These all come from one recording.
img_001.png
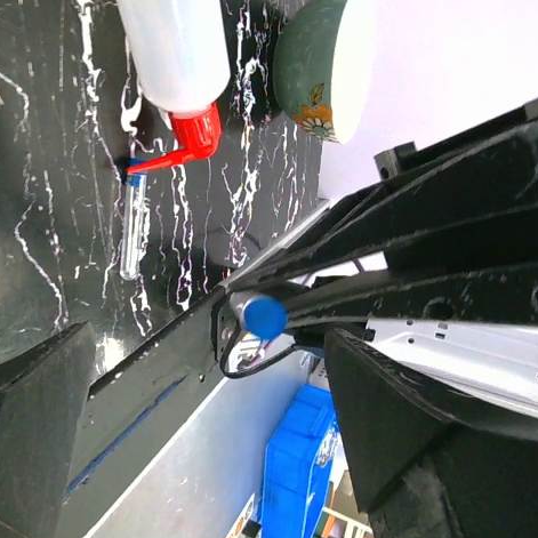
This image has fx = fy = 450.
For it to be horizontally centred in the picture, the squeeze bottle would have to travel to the right.
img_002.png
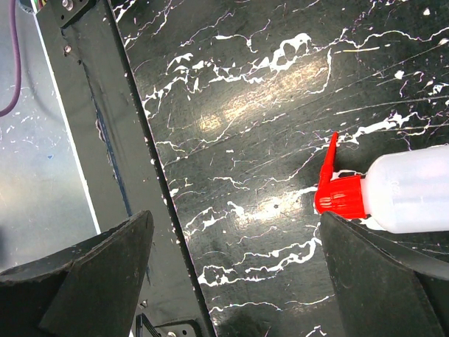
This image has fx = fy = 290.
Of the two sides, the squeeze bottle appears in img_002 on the right.
